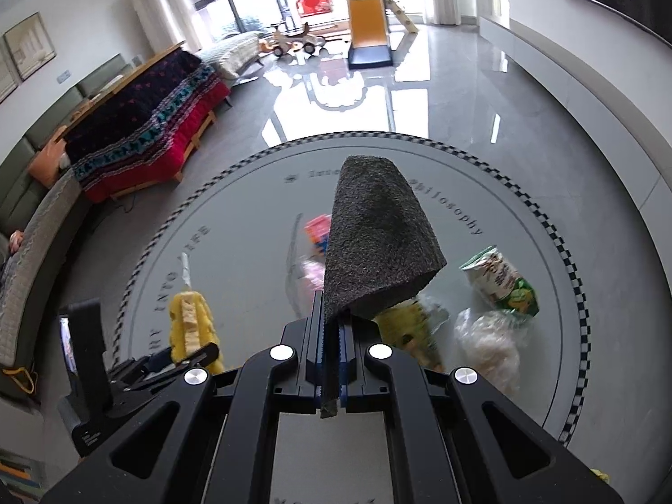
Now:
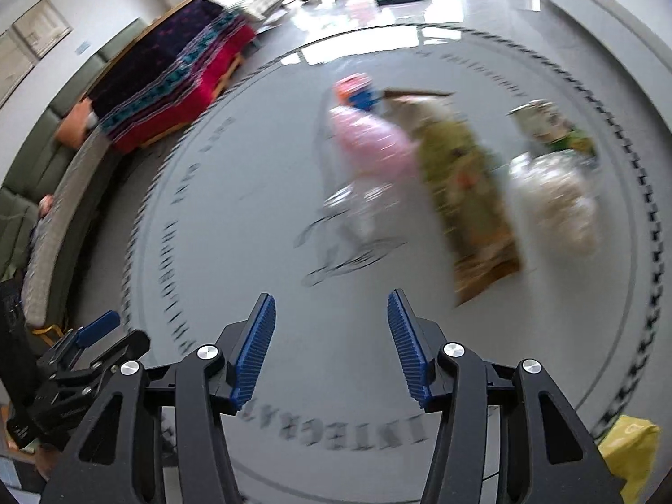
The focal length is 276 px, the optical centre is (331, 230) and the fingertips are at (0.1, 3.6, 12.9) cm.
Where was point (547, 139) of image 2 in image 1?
[491, 297]
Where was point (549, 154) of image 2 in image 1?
[490, 313]
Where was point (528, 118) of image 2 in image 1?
[478, 277]
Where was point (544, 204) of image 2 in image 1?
[476, 362]
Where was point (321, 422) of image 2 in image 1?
out of view
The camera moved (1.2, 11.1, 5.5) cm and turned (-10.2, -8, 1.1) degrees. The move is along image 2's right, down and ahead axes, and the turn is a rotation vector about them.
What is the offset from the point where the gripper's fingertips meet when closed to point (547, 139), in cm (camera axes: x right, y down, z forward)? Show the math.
Match in image 1: (491, 297)
Lens distortion: too large to triangulate
Depth ≈ 19.1 cm
Right of the camera ≈ 20.4 cm
Down from the camera ≈ -8.6 cm
Offset = (right, down, depth) - fingertips = (20.4, -8.6, 19.1) - (0.1, 3.6, 12.9) = (20.3, -12.2, 6.2) cm
Between the fingers? no
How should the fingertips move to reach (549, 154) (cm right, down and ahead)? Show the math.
Match in image 1: (490, 313)
Lens distortion: too large to triangulate
Depth ≈ 18.5 cm
Right of the camera ≈ 19.8 cm
Down from the camera ≈ -6.9 cm
Offset = (right, down, depth) - fingertips = (19.8, -6.9, 18.5) - (0.1, 3.6, 12.9) = (19.7, -10.5, 5.6) cm
Between the fingers? no
